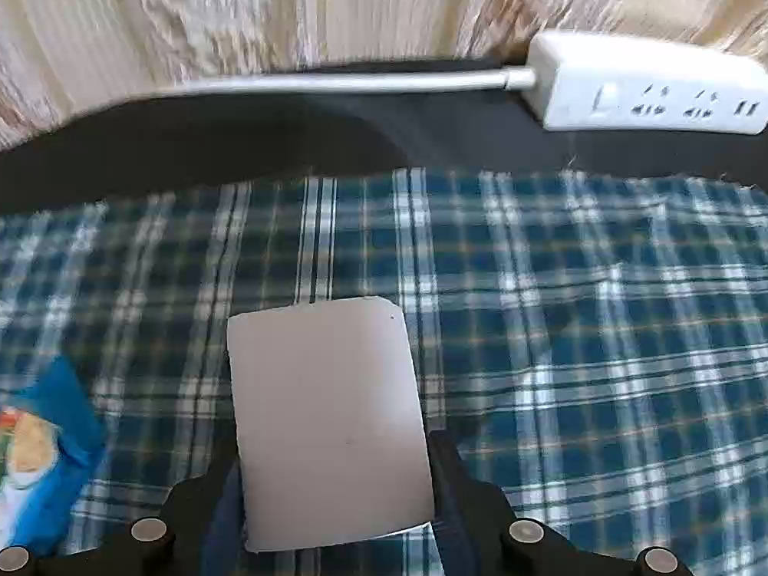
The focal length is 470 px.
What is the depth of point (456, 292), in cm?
17.0
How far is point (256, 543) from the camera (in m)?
0.098
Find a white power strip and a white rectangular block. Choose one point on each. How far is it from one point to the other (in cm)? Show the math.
White power strip: pixel (653, 93), depth ≈ 18.6 cm
White rectangular block: pixel (327, 412), depth ≈ 10.5 cm
Offset across the image ≈ 21.9 cm
Depth offset = 18.6 - 10.5 = 8.1 cm
Total distance = sqrt(offset across the image^2 + depth offset^2) = sqrt(21.9^2 + 8.1^2) = 23.3 cm
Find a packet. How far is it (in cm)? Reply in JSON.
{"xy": [28, 465], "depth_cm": 13.0}
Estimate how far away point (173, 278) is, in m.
0.188
